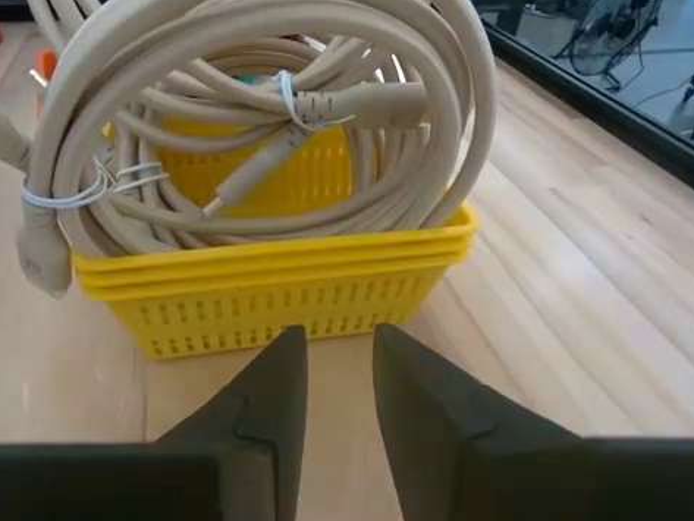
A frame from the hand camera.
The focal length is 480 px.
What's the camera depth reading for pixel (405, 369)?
8.5 centimeters
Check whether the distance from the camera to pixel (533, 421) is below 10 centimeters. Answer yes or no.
yes
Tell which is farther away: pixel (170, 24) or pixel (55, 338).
pixel (55, 338)
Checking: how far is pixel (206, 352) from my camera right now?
21.4 centimeters
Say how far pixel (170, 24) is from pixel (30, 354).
16.5 centimeters
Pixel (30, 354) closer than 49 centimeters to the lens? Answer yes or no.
yes
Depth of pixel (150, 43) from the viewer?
12.9 centimeters
